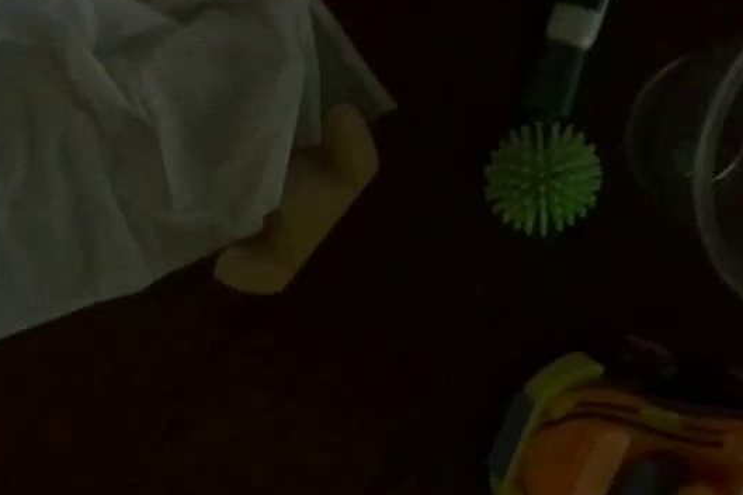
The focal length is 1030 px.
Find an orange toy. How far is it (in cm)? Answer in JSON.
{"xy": [632, 474], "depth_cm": 35.6}
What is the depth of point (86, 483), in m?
0.405
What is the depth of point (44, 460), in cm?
40.1
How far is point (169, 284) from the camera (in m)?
0.382
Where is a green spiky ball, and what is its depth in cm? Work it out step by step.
Location: (545, 176)
Edges: (502, 219), (584, 137)
Apparent size = √((584 − 502)² + (219 − 137)²) = 116 px
Physical size ≈ 3.8 cm
Distance from the camera = focal length × physical size ÷ apparent size = 1030 × 3.8 ÷ 116 = 33.7 cm
